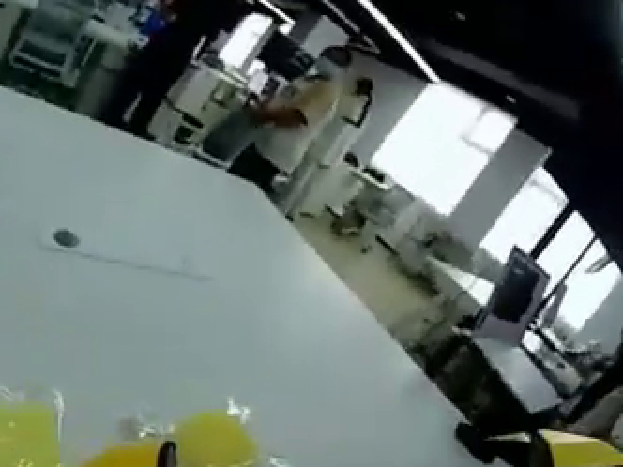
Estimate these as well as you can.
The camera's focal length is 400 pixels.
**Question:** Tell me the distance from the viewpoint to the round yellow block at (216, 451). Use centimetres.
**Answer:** I'd estimate 32 centimeters.

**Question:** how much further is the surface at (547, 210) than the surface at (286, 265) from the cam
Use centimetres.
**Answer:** About 342 centimeters further away.

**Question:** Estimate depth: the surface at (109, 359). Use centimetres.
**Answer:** Somewhere near 38 centimeters.

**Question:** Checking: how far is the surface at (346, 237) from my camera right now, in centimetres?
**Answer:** The surface at (346, 237) sits about 488 centimeters away.

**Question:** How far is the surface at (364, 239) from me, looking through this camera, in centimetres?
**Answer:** It's 501 centimeters away.

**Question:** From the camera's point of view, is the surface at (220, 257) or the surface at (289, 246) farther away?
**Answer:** The more distant is the surface at (289, 246).

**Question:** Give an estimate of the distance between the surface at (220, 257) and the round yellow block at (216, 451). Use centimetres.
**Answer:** Somewhere around 47 centimeters.

